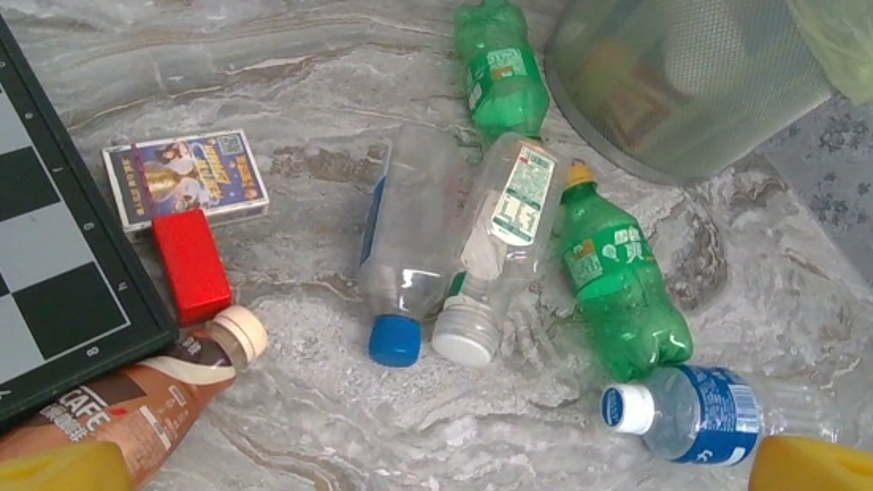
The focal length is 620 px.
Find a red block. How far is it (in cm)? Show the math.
Location: (192, 263)
Edge pixels: (178, 214), (208, 319)
Apparent span = √((208 - 178)² + (319 - 214)²) = 109 px
Real span ≈ 6.4 cm
Distance from the camera = focal length × real span / apparent span = 620 × 6.4 / 109 = 36.4 cm
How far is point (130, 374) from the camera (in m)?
0.30
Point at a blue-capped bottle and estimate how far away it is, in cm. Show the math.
Location: (411, 239)
Edge pixels: (365, 237), (455, 257)
Apparent span = √((455 - 365)² + (257 - 237)²) = 92 px
Real span ≈ 5.7 cm
Distance from the camera = focal length × real span / apparent span = 620 × 5.7 / 92 = 38.4 cm
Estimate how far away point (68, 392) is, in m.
0.29
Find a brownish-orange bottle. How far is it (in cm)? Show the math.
Location: (140, 407)
Edge pixels: (103, 377), (153, 472)
Apparent span = √((153 - 103)² + (472 - 377)²) = 107 px
Real span ≈ 5.1 cm
Distance from the camera = focal length × real span / apparent span = 620 × 5.1 / 107 = 29.6 cm
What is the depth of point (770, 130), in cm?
49.1
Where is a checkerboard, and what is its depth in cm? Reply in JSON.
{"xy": [34, 296], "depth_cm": 30.6}
